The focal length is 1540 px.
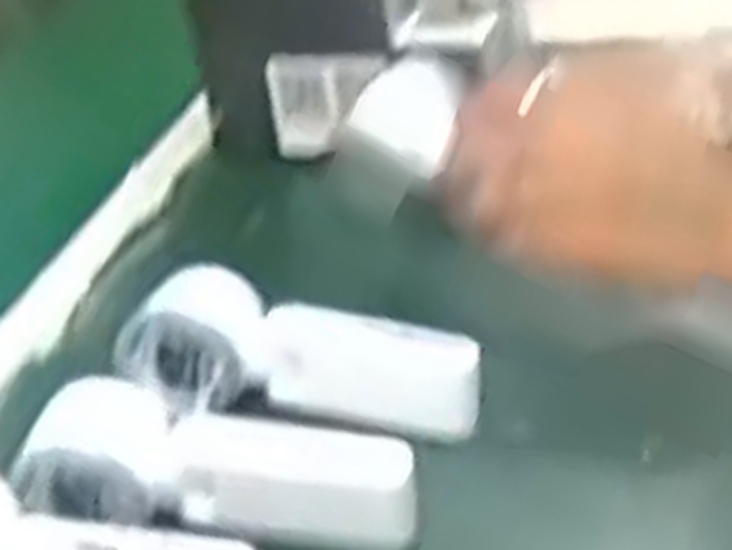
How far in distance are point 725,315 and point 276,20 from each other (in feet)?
1.104

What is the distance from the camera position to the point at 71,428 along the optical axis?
0.654m

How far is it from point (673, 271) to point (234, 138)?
34.3 cm

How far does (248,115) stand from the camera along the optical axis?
0.955 m

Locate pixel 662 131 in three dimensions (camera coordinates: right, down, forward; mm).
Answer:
(137, -67, 706)

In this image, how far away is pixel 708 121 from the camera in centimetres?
85.5

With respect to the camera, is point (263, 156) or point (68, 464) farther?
point (263, 156)

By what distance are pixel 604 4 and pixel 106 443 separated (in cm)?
65.6

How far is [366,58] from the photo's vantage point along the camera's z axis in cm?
91.9

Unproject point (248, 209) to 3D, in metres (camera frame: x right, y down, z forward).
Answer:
(-0.072, -0.040, 0.963)

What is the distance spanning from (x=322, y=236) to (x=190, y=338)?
0.258 metres

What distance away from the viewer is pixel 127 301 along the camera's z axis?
864 millimetres

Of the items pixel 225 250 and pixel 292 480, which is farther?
pixel 225 250

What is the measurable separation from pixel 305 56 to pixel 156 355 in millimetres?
274

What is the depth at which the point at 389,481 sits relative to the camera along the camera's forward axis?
2.103 ft

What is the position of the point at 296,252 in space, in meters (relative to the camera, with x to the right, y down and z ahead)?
(-0.043, -0.014, 0.966)

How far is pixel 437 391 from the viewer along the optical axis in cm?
69.7

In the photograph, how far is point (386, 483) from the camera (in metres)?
0.641

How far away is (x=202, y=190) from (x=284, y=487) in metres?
0.350

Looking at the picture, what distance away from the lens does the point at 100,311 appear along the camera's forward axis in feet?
2.798
